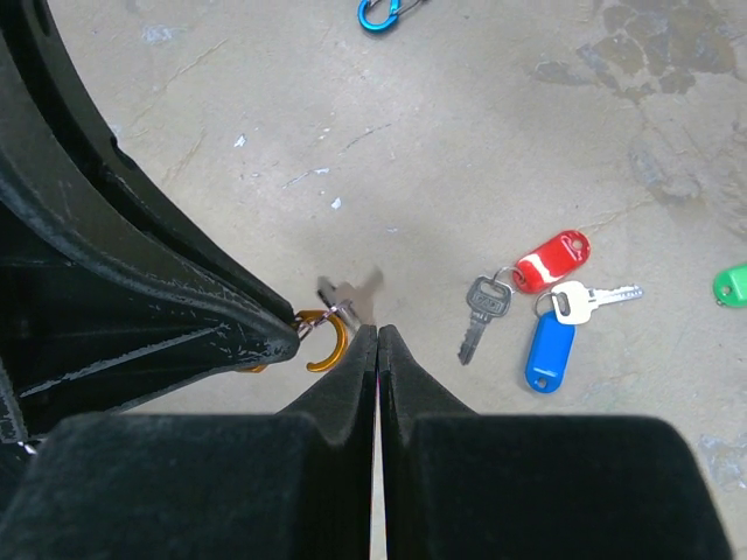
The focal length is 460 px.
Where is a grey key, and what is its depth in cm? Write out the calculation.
Position in the image: (488, 296)
Opposite edges: (462, 364), (496, 281)
Size in pixels = √((496 - 462)² + (364 - 281)²) = 90 px
Physical size ≈ 5.3 cm
Depth = focal length × physical size / size in pixels = 460 × 5.3 / 90 = 27.1 cm
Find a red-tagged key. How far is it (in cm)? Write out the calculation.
Position in the image: (564, 253)
Opposite edges: (516, 285), (586, 239)
Size in pixels = √((586 - 516)² + (285 - 239)²) = 84 px
Physical size ≈ 4.9 cm
Depth = focal length × physical size / size in pixels = 460 × 4.9 / 84 = 26.8 cm
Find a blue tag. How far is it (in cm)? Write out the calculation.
Position in the image: (553, 337)
Opposite edges: (539, 391), (558, 322)
Size in pixels = √((558 - 539)² + (391 - 322)²) = 72 px
Physical size ≈ 4.1 cm
Depth = focal length × physical size / size in pixels = 460 × 4.1 / 72 = 26.2 cm
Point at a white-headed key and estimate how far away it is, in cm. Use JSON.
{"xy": [574, 300], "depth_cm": 26.6}
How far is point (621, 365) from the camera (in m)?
0.27
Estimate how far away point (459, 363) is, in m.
0.27
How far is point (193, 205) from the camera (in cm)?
28.1
